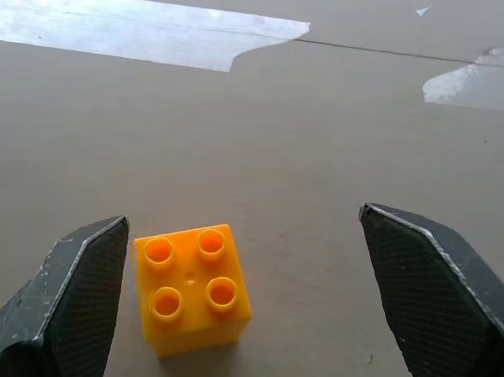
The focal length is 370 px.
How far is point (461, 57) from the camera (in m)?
0.244
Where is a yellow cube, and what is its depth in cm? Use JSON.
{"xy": [191, 288], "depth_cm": 11.4}
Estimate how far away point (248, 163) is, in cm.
18.5
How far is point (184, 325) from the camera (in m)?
0.110
